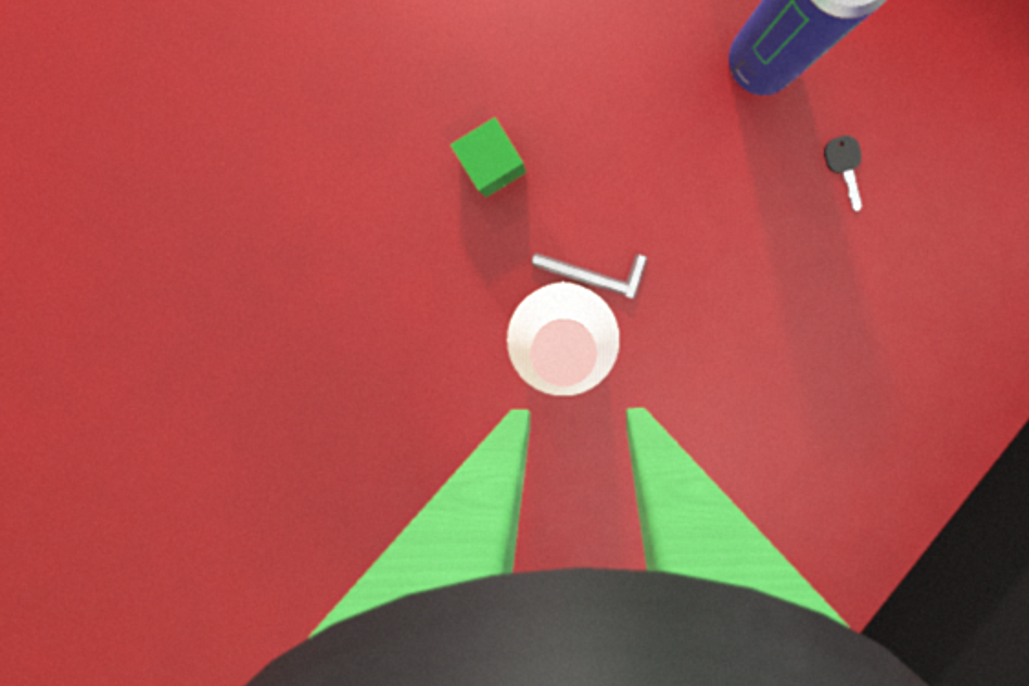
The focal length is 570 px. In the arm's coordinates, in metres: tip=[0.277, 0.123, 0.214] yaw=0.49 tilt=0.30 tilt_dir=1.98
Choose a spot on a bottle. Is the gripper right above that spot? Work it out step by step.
Bottle: pixel (563, 339)
Where the gripper would land: (570, 354)
Gap right in the image ≈ -0.003 m
Gap up in the image ≈ 0.006 m
Image right, in the arm's axes = (cos(yaw), sin(yaw)) = (cos(0.49), sin(0.49)) = (0.882, 0.471)
Image up, in the arm's axes = (-sin(yaw), cos(yaw)) = (-0.471, 0.882)
Move = gap right × image right + gap up × image up = -0.003 × (0.882, 0.471) + 0.006 × (-0.471, 0.882) = (-0.005, 0.004) m
Target = tip + move = (0.277, 0.123) + (-0.005, 0.004) = (0.272, 0.127) m
Length of the move = √((-0.005)² + 0.004²) = 0.006 m
Lined up (within 0.02 m)? 0.006 < 0.02, so yes
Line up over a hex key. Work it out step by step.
Hex key: pixel (595, 277)
Where the gripper would land: (570, 354)
Gap right in the image ≈ 0.021 m
Gap up in the image ≈ 0.034 m
Image right, in the arm's axes = (cos(yaw), sin(yaw)) = (cos(0.49), sin(0.49)) = (0.882, 0.471)
Image up, in the arm's axes = (-sin(yaw), cos(yaw)) = (-0.471, 0.882)
Move = gap right × image right + gap up × image up = 0.021 × (0.882, 0.471) + 0.034 × (-0.471, 0.882) = (0.003, 0.040) m
Target = tip + move = (0.277, 0.123) + (0.003, 0.040) = (0.280, 0.163) m
Length of the move = √(0.003² + 0.040²) = 0.040 m
Lined up before moving (within 0.02 m)? 0.040 ≥ 0.02, so no
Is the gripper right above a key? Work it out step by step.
Key: pixel (844, 163)
Where the gripper would land: (570, 354)
Gap right in the image ≈ 0.212 m
Gap up in the image ≈ 0.117 m
Image right, in the arm's axes = (cos(yaw), sin(yaw)) = (cos(0.49), sin(0.49)) = (0.882, 0.471)
Image up, in the arm's axes = (-sin(yaw), cos(yaw)) = (-0.471, 0.882)
Move = gap right × image right + gap up × image up = 0.212 × (0.882, 0.471) + 0.117 × (-0.471, 0.882) = (0.132, 0.203) m
Target = tip + move = (0.277, 0.123) + (0.132, 0.203) = (0.409, 0.326) m
Length of the move = √(0.132² + 0.203²) = 0.242 m
Lined up (within 0.02 m)? 0.242 ≥ 0.02, so no
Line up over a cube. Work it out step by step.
Cube: pixel (489, 158)
Where the gripper would land: (570, 354)
Gap right in the image ≈ -0.052 m
Gap up in the image ≈ 0.116 m
Image right, in the arm's axes = (cos(yaw), sin(yaw)) = (cos(0.49), sin(0.49)) = (0.882, 0.471)
Image up, in the arm's axes = (-sin(yaw), cos(yaw)) = (-0.471, 0.882)
Move = gap right × image right + gap up × image up = -0.052 × (0.882, 0.471) + 0.116 × (-0.471, 0.882) = (-0.100, 0.078) m
Target = tip + move = (0.277, 0.123) + (-0.100, 0.078) = (0.177, 0.201) m
Length of the move = √((-0.100)² + 0.078²) = 0.127 m
Lined up before moving (within 0.02 m)? 0.127 ≥ 0.02, so no
